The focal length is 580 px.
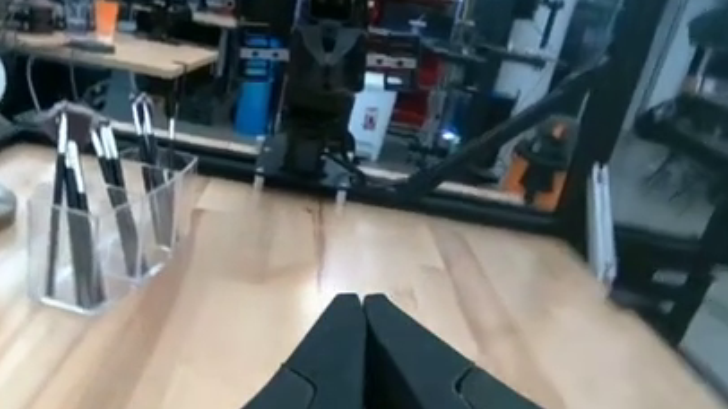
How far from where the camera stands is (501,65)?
3586mm

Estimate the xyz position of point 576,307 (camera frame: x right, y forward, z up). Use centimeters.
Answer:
(21.6, 61.3, -10.6)

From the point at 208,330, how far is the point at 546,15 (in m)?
3.616

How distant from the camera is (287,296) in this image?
0.496m

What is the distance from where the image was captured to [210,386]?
1.188 feet

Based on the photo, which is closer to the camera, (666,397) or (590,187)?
(666,397)

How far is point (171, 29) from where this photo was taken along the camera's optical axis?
254.2cm

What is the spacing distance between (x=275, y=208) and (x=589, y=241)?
39.7 cm

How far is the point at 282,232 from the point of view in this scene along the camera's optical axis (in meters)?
0.624

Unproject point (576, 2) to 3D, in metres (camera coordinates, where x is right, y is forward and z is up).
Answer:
(1.290, 3.728, 1.233)

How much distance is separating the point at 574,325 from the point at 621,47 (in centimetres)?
35.8

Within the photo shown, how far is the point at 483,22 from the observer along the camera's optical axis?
3685mm

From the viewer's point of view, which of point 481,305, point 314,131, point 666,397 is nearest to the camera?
point 666,397

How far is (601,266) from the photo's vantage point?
0.722 meters

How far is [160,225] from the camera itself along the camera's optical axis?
1.599 feet

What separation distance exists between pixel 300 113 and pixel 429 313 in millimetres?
332

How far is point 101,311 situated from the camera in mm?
407

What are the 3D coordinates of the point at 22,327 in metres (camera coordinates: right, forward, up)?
(-0.227, 0.364, -0.082)

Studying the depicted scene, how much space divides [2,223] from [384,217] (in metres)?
0.428

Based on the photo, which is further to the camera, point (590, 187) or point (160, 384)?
point (590, 187)

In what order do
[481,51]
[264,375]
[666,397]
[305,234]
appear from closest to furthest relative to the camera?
[264,375]
[666,397]
[305,234]
[481,51]

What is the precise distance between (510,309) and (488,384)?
0.527 meters
